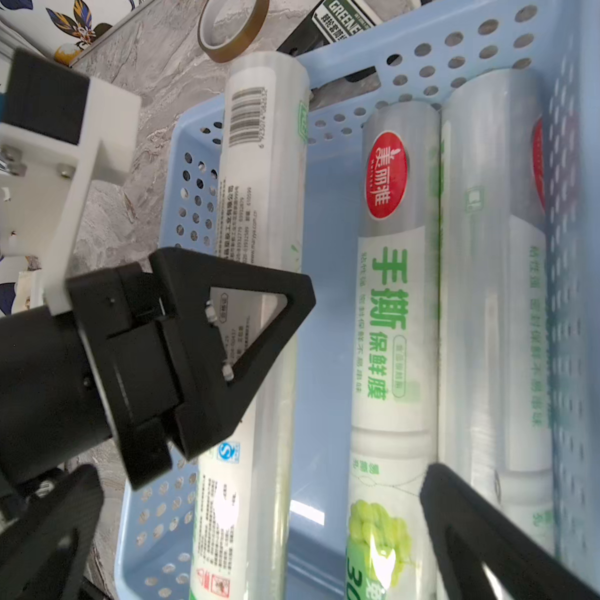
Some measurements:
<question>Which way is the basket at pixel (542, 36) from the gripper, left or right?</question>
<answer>Right, I think.</answer>
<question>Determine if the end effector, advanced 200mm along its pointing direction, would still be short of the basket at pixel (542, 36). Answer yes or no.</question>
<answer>no</answer>
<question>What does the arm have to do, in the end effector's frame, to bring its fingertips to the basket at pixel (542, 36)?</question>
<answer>The gripper should go 136mm to the right, 121mm up and 143mm forward.</answer>
